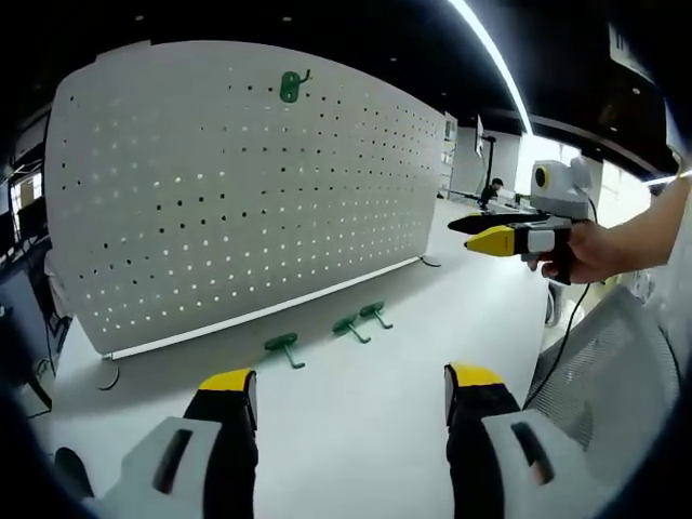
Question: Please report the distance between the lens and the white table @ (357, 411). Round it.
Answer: Around 20cm

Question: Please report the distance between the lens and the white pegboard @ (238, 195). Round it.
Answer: Around 24cm

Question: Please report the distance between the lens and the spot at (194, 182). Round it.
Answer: Around 19cm

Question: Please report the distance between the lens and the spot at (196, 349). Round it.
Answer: Around 24cm

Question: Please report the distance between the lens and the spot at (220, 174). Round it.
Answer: Around 21cm

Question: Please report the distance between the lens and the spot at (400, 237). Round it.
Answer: Around 48cm

